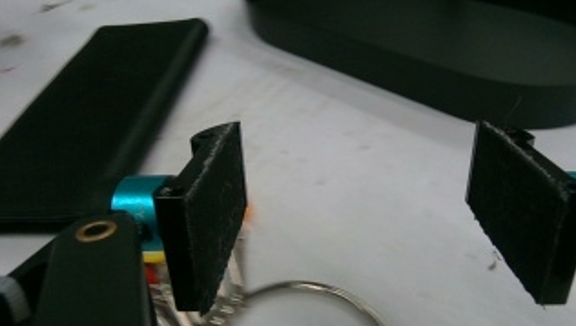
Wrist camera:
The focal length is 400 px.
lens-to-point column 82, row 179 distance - 21.3 cm
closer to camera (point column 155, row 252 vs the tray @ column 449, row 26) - point column 155, row 252
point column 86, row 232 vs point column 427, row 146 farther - point column 427, row 146
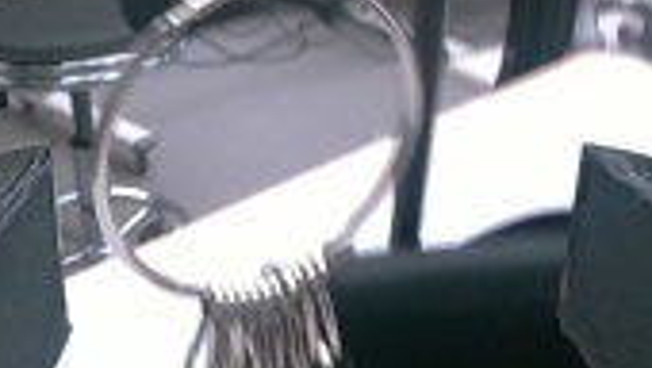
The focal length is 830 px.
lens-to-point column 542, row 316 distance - 26.9 cm
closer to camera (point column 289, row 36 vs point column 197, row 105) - point column 197, row 105
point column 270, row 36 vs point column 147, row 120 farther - point column 270, row 36
